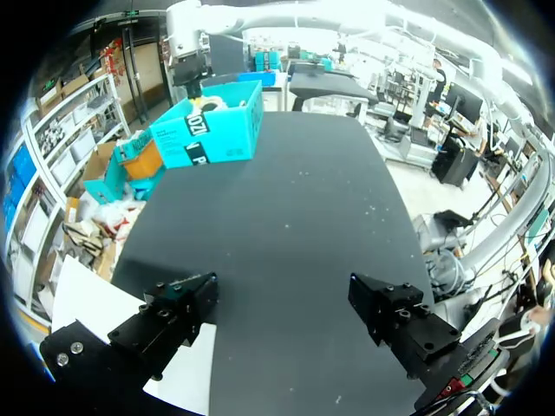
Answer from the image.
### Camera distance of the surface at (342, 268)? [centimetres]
29.8 cm

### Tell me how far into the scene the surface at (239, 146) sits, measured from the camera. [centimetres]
45.6 cm

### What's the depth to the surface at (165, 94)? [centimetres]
231.4 cm

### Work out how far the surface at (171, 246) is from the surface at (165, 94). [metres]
3.564 m

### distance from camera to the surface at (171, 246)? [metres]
0.325 m

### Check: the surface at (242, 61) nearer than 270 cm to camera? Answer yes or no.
yes

